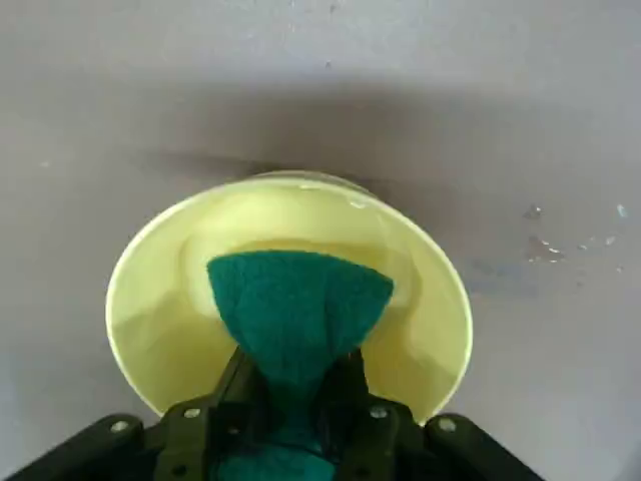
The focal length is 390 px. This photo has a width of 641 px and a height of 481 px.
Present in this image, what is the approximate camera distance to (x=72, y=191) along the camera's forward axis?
152 millimetres

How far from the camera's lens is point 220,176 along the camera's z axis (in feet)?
0.488

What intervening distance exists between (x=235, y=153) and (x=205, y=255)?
1.72 inches

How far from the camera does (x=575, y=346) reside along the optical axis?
182 millimetres

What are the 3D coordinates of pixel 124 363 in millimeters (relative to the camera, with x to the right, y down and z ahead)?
(-69, 41, 134)

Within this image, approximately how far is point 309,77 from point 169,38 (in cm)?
4.8

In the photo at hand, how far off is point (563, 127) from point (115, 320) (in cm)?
17.0

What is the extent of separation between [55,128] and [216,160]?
0.060m

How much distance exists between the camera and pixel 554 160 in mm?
144

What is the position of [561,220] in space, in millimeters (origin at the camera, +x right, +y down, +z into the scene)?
(96, -10, 155)

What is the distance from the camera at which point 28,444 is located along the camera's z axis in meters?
0.217

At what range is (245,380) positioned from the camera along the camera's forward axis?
0.382ft

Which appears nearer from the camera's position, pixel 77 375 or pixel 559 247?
pixel 559 247

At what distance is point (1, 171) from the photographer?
0.488ft

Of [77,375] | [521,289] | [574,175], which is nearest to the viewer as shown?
[574,175]

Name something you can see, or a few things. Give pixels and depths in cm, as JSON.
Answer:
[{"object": "sponge", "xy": [294, 311], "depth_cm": 12.4}, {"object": "yellow bowl", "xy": [150, 301], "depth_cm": 14.5}]

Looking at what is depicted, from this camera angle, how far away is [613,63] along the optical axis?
0.425ft

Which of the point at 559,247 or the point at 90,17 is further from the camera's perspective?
the point at 559,247
